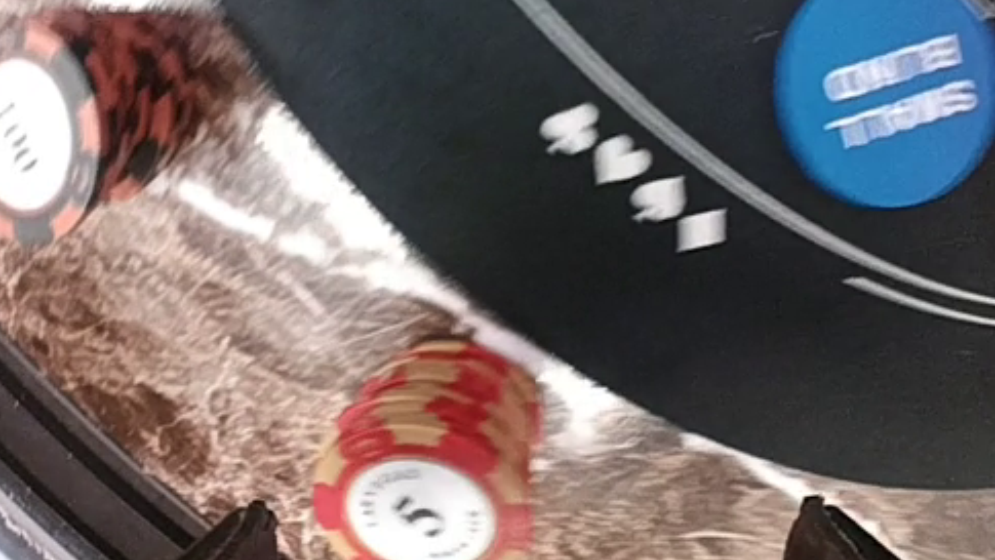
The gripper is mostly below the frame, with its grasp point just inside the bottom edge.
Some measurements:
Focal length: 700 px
Q1. Which way must you shift to be aligned with the blue button: left or right?
A1. right

Q2. Say the depth of the blue button. In inches, please.
A2. 4.8

Q3. Based on the wrist camera, what up or down move of the end effector aligns it with the blue button? In inches, please.
A3. 2.2 up

